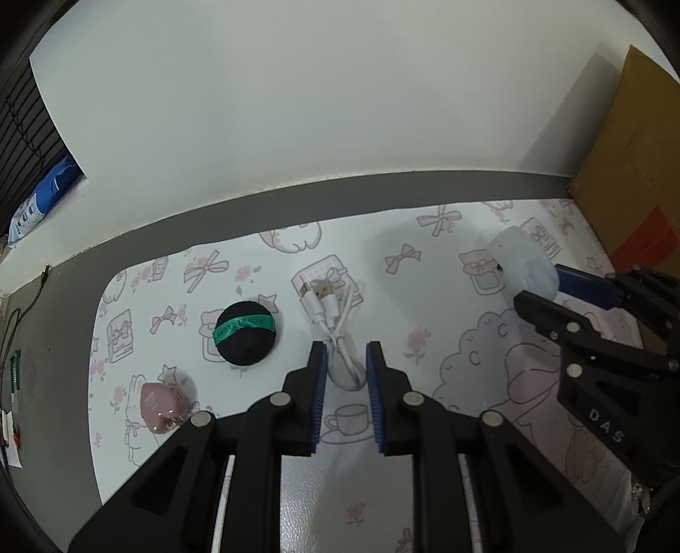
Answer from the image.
Query: Check which of the spot at 453,468 and the spot at 213,119 is farther from the camera.
(1) the spot at 453,468
(2) the spot at 213,119
Result: 2
Query: Work out how far the spot at 265,483 is from the camera's viewpoint.
(1) 3 centimeters
(2) 4 centimeters
(3) 2 centimeters
(4) 1 centimeter
Result: 2
Query: Tell me the distance from the camera to the spot at 454,159.
(1) 22 centimeters
(2) 46 centimeters
(3) 97 centimeters
Result: 1
Query: If I drew a straight line from the spot at 237,243 to the spot at 333,313, how long would it be?
(1) 10 centimeters
(2) 81 centimeters
(3) 40 centimeters
(4) 20 centimeters
Result: 1
Query: Can you tell if the spot at 484,226 is closer to the camera than the spot at 333,313?
(1) Yes
(2) No
Result: 2
